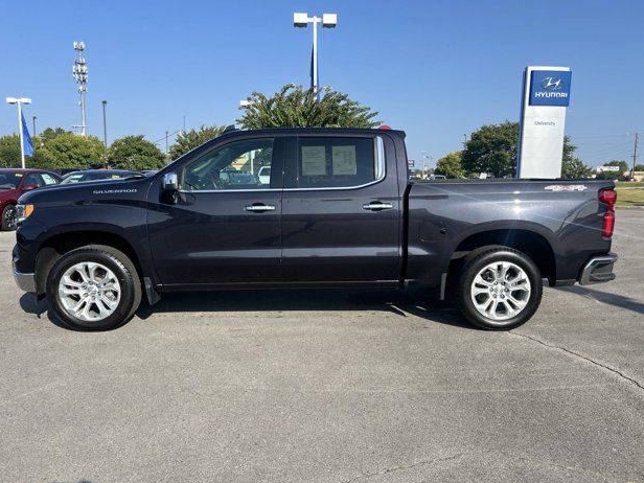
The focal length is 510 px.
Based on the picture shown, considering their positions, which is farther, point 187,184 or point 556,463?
point 187,184

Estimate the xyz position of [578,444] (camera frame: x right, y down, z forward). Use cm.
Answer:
(151, 119, 298)

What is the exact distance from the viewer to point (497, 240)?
5.20m

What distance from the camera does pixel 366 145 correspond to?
5.00 m

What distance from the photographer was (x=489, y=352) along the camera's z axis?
4437 millimetres

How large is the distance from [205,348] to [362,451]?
2.05 meters

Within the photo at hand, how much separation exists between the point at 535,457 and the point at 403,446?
2.43 ft

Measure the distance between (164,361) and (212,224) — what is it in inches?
52.0

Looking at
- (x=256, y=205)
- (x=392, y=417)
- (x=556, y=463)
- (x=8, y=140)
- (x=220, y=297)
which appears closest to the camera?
(x=556, y=463)

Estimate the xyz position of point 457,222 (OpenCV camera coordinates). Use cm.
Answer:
(130, -19, 487)

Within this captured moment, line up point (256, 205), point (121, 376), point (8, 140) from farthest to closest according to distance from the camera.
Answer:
point (8, 140)
point (256, 205)
point (121, 376)

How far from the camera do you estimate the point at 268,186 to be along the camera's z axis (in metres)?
4.87

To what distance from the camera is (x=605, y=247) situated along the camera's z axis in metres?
5.00

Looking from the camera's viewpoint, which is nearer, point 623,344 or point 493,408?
point 493,408

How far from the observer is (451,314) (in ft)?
18.5

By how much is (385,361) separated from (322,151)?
2.10 meters

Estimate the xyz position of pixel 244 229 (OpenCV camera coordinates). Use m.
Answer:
(-0.74, -0.11, 4.82)

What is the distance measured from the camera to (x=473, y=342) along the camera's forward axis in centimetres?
471

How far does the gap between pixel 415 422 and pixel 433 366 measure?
0.95 m

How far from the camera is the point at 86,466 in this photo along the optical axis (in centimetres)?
279

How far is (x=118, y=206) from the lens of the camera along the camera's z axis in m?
4.83

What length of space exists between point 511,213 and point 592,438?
2337 millimetres

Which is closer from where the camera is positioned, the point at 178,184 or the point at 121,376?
the point at 121,376
